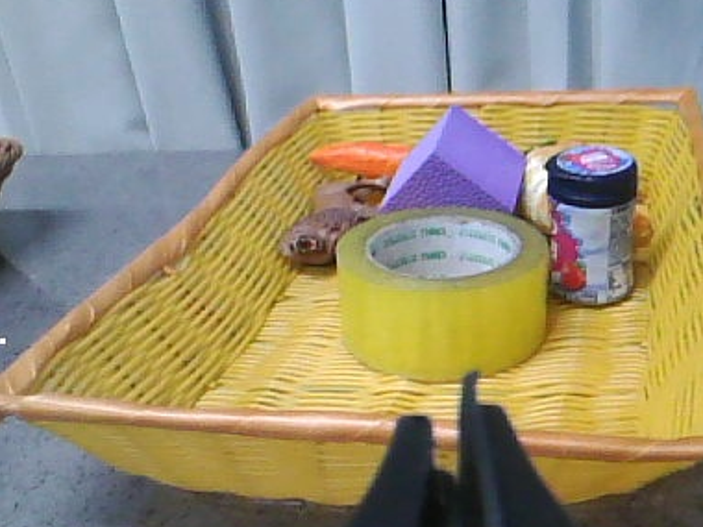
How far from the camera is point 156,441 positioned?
0.361m

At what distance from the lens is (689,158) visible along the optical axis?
1.734ft

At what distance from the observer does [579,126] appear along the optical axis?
62.8cm

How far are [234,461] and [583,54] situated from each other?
1.737 ft

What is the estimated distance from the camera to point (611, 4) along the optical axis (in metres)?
0.722

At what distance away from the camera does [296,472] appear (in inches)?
14.11

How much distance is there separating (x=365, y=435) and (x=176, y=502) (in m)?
0.123

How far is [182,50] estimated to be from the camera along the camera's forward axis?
805mm

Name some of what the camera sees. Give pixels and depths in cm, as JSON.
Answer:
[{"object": "dark-lidded jar", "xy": [594, 226], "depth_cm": 47.2}, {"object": "tape", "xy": [443, 291], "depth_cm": 42.7}, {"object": "purple wedge sponge", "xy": [459, 167], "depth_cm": 52.0}, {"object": "yellow basket", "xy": [267, 452], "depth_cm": 35.0}]

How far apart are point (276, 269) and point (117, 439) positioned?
0.209 m

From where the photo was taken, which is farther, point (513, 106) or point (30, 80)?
point (30, 80)

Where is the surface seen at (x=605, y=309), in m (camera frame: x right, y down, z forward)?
(0.140, 0.026, 0.493)

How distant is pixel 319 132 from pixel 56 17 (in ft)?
1.006

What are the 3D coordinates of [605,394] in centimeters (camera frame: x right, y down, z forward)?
(11.9, 6.2, 42.1)

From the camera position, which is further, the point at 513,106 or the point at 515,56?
the point at 515,56

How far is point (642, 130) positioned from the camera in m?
0.618

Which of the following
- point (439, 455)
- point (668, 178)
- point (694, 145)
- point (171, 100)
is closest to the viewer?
point (439, 455)

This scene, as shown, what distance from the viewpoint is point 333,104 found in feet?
2.200
